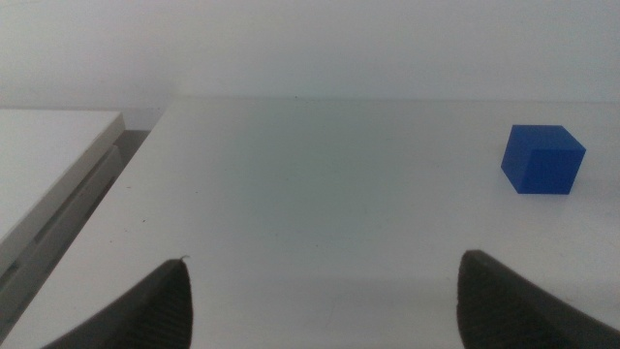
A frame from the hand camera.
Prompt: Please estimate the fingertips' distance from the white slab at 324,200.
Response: 29.5cm

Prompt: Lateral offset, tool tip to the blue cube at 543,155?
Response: right 21.0cm

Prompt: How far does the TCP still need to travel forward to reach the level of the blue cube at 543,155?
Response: 28.2cm

